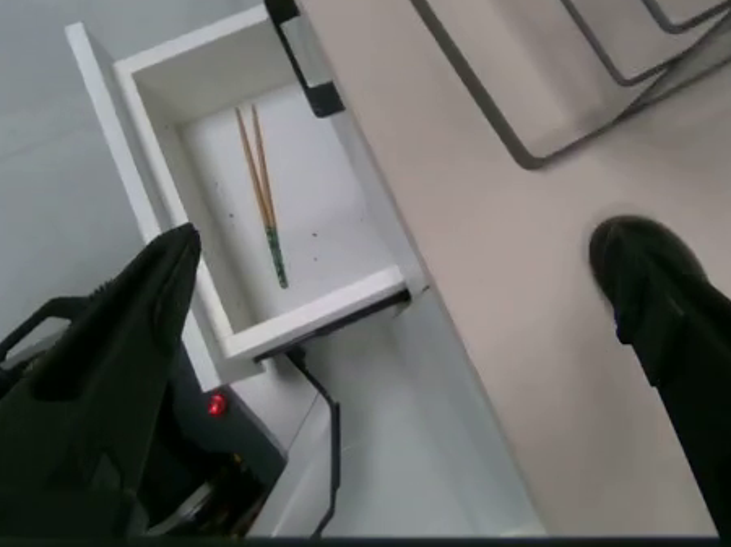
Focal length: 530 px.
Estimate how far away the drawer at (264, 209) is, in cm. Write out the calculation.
True size: about 33.0 cm
Opposite edges: (196, 31), (312, 333)
Apparent size = sqrt((312 - 196)^2 + (333 - 31)^2) = 324 px
Depth = focal length * true size / apparent size = 530 * 33.0 / 324 = 54.0 cm
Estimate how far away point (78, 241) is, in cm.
103.2
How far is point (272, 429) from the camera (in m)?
0.740
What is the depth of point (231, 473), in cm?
78.2
